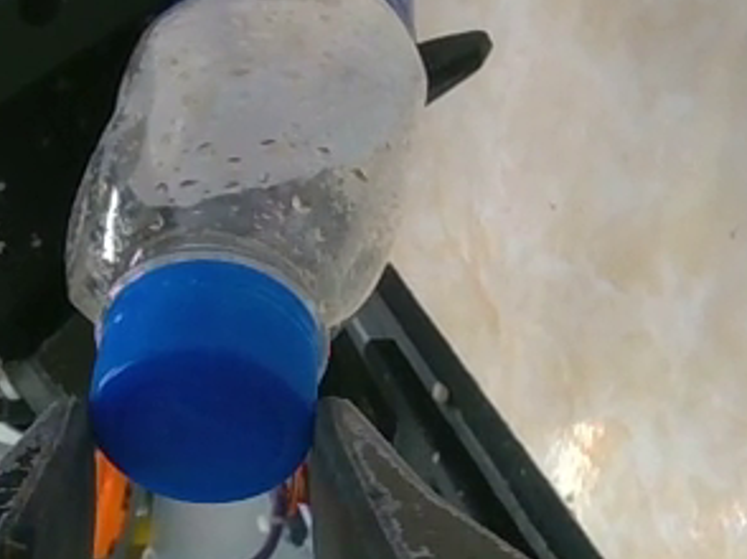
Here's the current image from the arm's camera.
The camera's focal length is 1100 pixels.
**Question:** Width of the dark blue cap please. Measure in mm. Answer in a sentence.
**Answer:** I'd estimate 28 millimetres.

